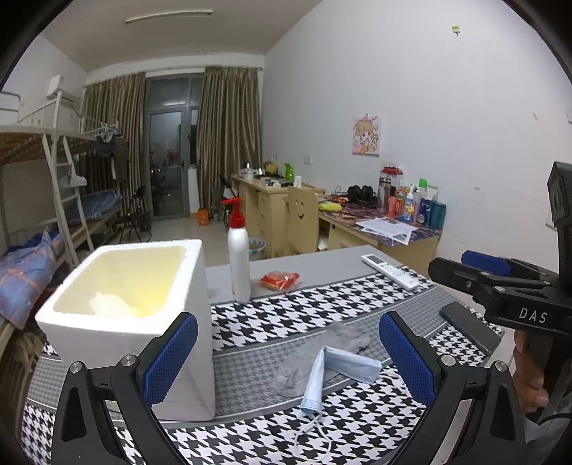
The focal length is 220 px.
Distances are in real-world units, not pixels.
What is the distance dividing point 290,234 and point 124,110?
11.672ft

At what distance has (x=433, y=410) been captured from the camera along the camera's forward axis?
4.1 cm

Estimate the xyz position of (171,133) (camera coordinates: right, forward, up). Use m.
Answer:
(-2.014, 3.039, 2.004)

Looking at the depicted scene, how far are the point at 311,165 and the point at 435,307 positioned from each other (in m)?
2.09

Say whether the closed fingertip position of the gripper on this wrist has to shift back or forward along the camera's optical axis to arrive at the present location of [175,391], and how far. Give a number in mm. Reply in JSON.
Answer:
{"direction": "forward", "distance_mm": 23}

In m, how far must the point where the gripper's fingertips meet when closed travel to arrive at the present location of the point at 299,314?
0.28

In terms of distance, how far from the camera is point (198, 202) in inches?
143.48

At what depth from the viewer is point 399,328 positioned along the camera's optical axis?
0.09 m

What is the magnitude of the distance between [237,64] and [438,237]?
4.06 metres

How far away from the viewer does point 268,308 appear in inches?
16.24

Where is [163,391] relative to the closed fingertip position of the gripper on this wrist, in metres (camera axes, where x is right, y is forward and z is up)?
(-0.049, -0.067, -0.022)

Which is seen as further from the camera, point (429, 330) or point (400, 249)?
point (400, 249)

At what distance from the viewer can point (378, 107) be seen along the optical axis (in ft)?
4.11

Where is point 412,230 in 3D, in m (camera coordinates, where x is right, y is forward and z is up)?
(0.601, 0.945, 0.090)

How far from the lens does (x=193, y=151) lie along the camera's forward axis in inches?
131.28

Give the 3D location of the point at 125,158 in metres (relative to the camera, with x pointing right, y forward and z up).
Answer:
(-2.601, 2.593, 1.442)

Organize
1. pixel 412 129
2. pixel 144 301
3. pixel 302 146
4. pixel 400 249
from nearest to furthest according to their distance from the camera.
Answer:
pixel 144 301 < pixel 400 249 < pixel 412 129 < pixel 302 146

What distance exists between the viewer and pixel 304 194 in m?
1.22

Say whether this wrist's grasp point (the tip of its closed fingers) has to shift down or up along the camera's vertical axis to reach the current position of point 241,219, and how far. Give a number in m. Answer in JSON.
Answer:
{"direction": "up", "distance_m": 0.087}

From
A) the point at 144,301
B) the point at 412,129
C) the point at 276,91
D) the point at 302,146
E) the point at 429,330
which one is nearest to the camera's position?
the point at 144,301

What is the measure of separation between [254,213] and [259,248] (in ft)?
2.70

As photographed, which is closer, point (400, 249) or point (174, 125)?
point (400, 249)

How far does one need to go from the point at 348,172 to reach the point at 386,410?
178.2cm

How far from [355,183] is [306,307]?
1499 millimetres

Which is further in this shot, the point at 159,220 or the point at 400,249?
the point at 159,220

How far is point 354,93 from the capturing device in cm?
141.5

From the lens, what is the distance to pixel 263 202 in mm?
2061
